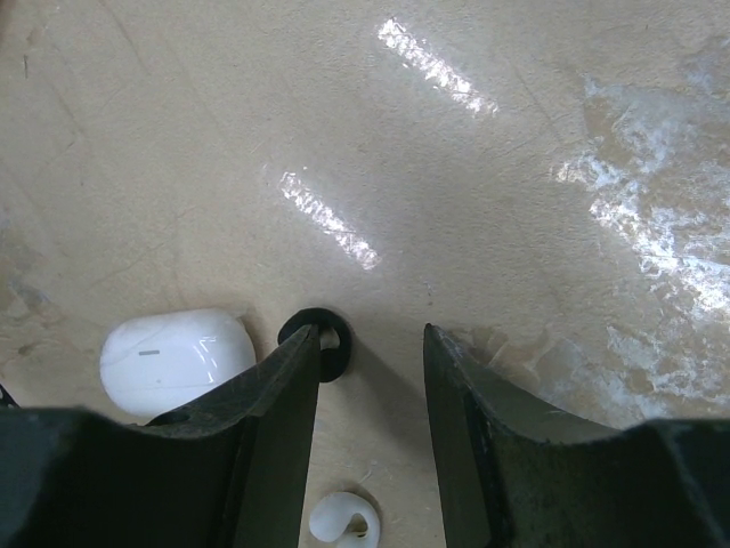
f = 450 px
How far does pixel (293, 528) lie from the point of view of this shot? The range from the camera to pixel (293, 528) is 10.2 centimeters.
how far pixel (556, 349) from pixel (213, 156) The Euclidean distance from pixel (556, 349) to pixel (213, 156) measures 14.0 centimeters.
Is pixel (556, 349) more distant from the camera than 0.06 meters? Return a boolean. true
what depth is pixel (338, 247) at In this image, the depth of pixel (338, 247) is roughly 15.9 centimeters.
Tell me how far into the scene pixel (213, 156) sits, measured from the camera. Along the camera's viewing axis, pixel (213, 156) is 17.1 centimeters out.
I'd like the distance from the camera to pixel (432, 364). Pixel (432, 364) is at a depth of 12.2 centimeters.
